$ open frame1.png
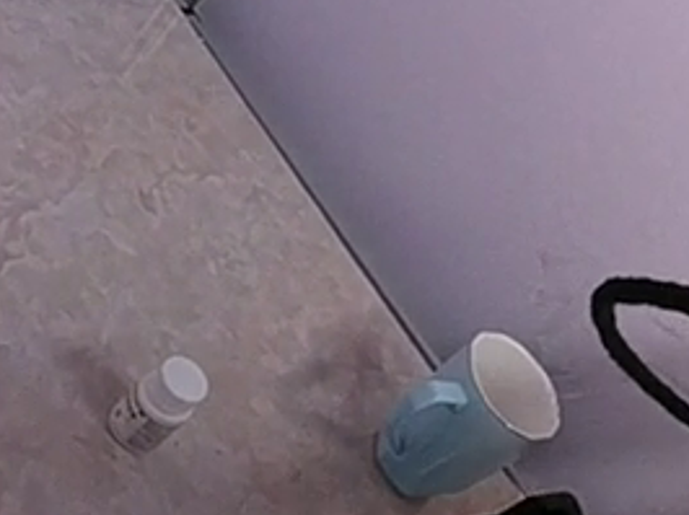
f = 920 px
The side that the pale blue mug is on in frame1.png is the right.
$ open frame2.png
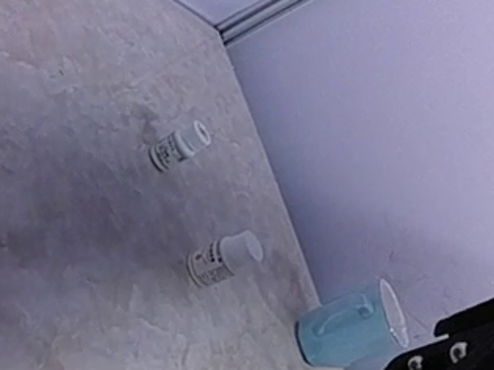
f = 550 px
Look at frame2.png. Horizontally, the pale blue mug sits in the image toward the right.
